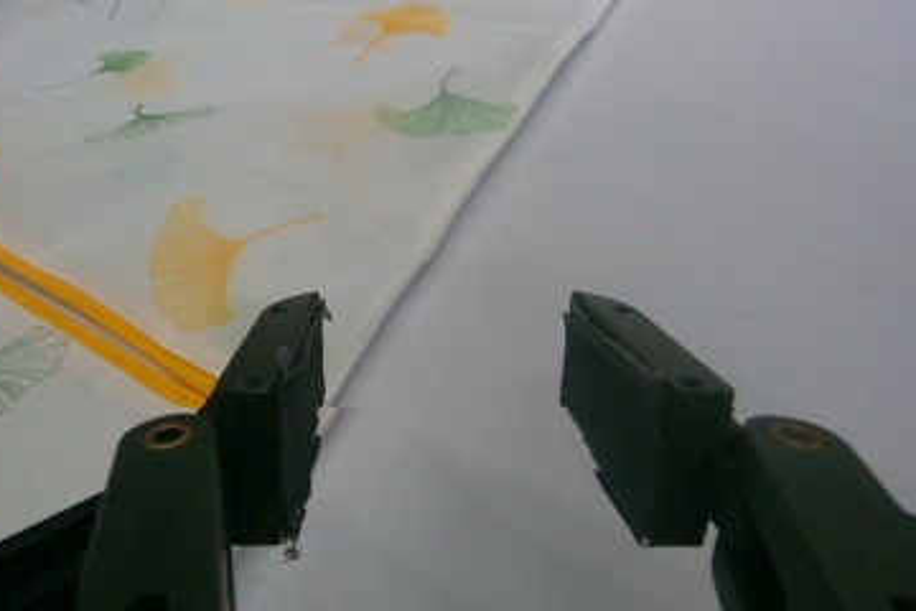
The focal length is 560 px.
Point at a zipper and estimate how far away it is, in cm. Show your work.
Pixel: (24, 283)
Edge pixels: (21, 307), (42, 272)
Size in the image = sqrt((42 - 21)**2 + (307 - 272)**2) = 41 px
True size ~ 1.5 cm
Depth = focal length * true size / size in the image = 560 * 1.5 / 41 = 20.5 cm
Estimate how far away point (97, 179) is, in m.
0.238
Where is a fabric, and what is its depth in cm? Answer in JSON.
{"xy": [159, 164], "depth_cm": 23.8}
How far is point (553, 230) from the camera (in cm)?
18.8
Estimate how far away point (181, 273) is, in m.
0.196
